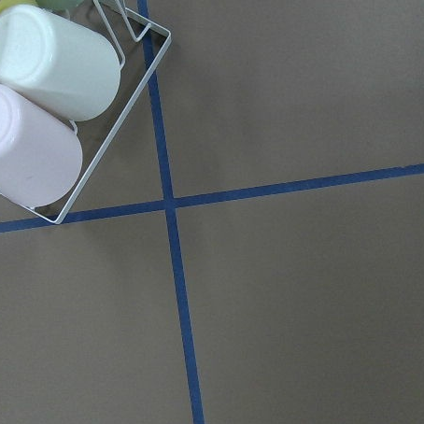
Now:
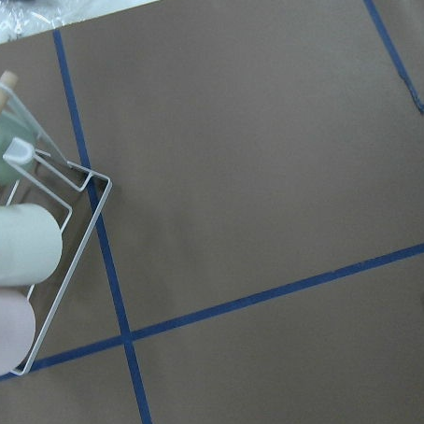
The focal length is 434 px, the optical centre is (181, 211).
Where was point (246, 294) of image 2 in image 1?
[303, 177]
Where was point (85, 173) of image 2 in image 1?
[142, 24]
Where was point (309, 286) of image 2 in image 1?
[374, 178]
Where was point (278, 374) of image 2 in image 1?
[326, 263]
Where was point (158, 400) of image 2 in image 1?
[194, 271]
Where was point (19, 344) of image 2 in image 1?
[65, 173]
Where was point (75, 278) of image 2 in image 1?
[120, 135]
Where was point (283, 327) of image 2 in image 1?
[339, 217]
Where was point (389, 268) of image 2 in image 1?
out of view
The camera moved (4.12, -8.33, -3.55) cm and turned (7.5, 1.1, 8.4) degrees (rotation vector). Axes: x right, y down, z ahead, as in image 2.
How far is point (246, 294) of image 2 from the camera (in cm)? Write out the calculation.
Match in image 1: (303, 177)
Lens distortion: small
Corrected for the turn = (303, 177) rotated by (-7.5, -1.1, -8.4) degrees = (292, 217)
Shift in y = 217 - 294 = -77 px
Pixels from centre = 217 - 211 = 6 px
Depth = (focal length * move down - pixels from centre * move ahead) / shift = (434 * (-8.33) - 6 * (-3.55)) / (-77) = (-3615.22 - (-21.3)) / (-77) = -3593.92 / (-77) = 46.7 cm
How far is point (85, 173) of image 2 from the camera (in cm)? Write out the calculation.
Match in image 1: (142, 24)
Lens distortion: small
Corrected for the turn = (142, 24) rotated by (-7.5, -1.1, -8.4) degrees = (114, 95)
Shift in y = 95 - 173 = -78 px
Pixels from centre = 95 - 211 = -116 px
Depth = (focal length * move down - pixels from centre * move ahead) / shift = (434 * (-8.33) - (-116) * (-3.55)) / (-78) = (-3615.22 - 411.8) / (-78) = -4027.02 / (-78) = 51.6 cm
